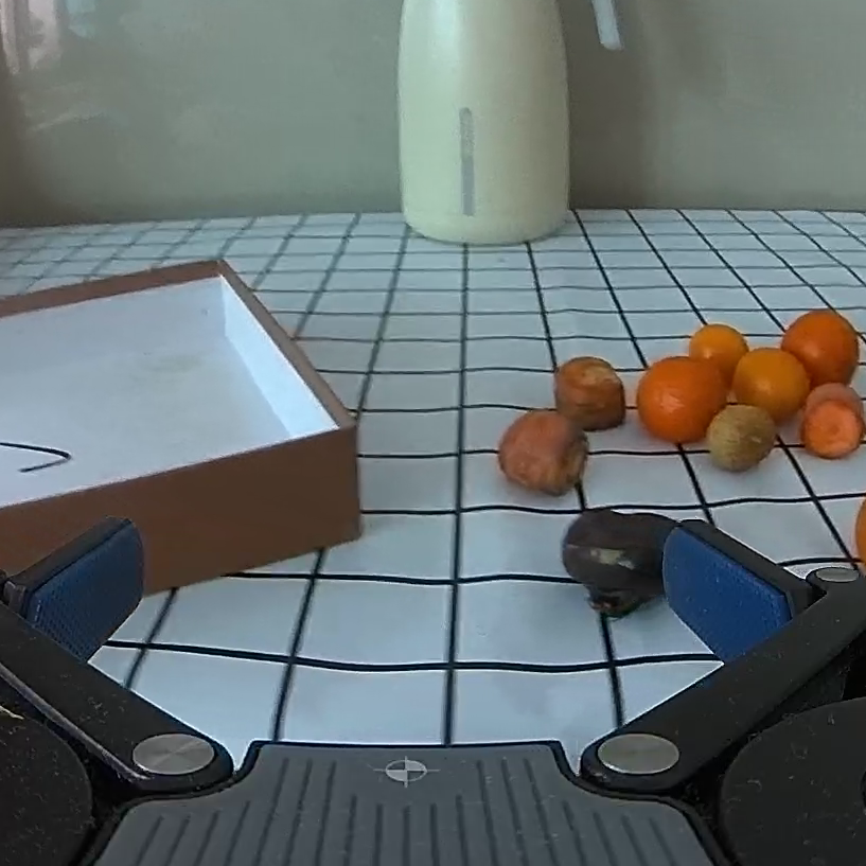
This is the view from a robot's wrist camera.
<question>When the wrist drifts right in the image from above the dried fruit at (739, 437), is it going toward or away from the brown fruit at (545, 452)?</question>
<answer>Away from.</answer>
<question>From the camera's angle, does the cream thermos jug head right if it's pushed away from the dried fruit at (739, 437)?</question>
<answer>No.</answer>
